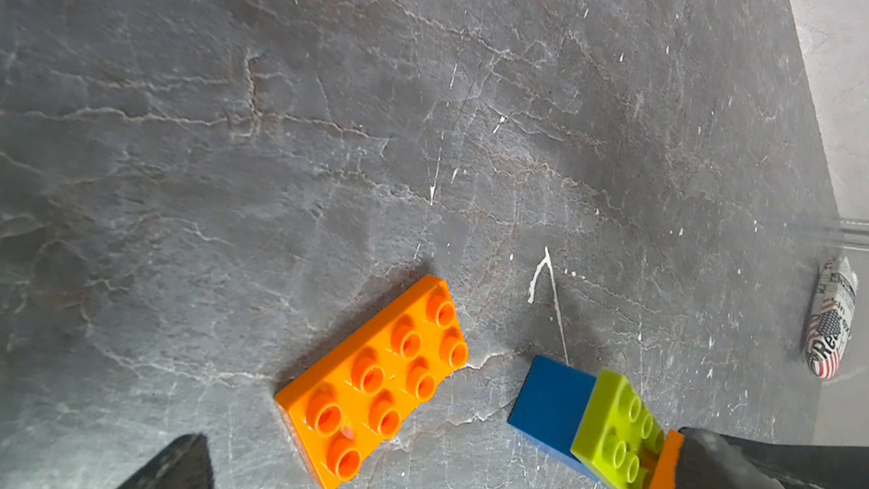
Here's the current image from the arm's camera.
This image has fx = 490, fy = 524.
Starting above the blue brick at (557, 389), does the gripper need to move left in the image to reach the orange oblong brick at (350, 401)? Return JSON.
Answer: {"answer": "yes"}
Seen from the camera, in which direction would pushing the blue brick at (557, 389) sideways first bring it nearer to the orange oblong brick at (350, 401): right or left? Return JSON.
Answer: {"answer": "left"}
